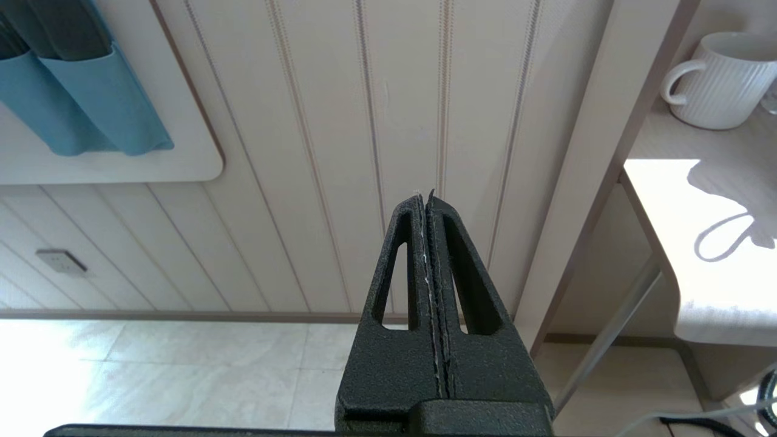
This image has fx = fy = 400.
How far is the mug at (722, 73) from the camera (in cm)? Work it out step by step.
Actual size: about 10.6 cm
Edges: (696, 47), (755, 106)
Size in pixels = sqrt((755 - 696)^2 + (106 - 47)^2) = 83 px
Depth = focal length * actual size / size in pixels = 400 * 10.6 / 83 = 51.1 cm
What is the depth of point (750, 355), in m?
0.869
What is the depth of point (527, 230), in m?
0.864
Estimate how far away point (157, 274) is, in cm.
106.6
